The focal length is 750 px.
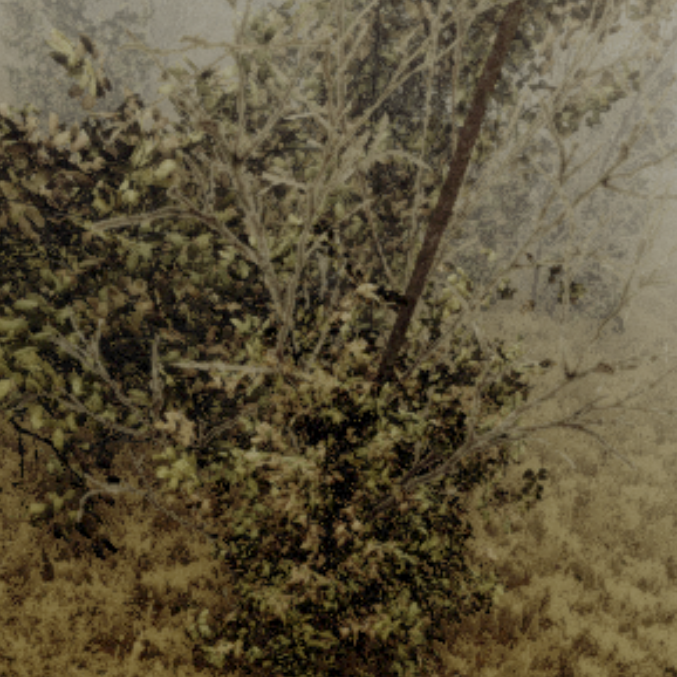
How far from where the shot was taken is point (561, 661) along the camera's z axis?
6.73 m

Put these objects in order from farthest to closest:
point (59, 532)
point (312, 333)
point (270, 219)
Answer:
point (270, 219)
point (59, 532)
point (312, 333)

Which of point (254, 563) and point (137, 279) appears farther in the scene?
point (137, 279)

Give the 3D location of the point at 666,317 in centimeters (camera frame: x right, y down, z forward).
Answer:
(749, -47, 1644)

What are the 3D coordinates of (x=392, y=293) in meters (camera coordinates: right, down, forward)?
(0.29, -0.19, 3.83)

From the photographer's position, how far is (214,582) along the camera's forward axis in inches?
264

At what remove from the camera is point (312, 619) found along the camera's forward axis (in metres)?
5.05

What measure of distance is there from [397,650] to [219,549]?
1574 millimetres

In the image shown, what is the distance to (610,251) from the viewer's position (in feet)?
46.8

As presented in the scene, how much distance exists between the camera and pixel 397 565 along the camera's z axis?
5.30m

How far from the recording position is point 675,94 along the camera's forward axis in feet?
59.0

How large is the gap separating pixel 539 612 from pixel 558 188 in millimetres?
4832

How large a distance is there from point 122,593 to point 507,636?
3631 mm

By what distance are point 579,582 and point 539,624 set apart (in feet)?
4.09

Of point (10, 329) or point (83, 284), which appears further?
point (83, 284)

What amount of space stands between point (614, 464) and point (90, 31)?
12496mm

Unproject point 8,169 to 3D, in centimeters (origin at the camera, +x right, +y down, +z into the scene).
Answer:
(-227, -110, 623)

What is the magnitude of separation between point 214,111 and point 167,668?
4609 millimetres

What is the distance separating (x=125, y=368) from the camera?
7210 mm

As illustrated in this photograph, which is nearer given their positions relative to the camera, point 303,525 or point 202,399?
point 303,525

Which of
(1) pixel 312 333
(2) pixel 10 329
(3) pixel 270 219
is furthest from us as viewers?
(3) pixel 270 219

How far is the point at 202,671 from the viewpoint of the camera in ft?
19.1

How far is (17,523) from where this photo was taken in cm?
712
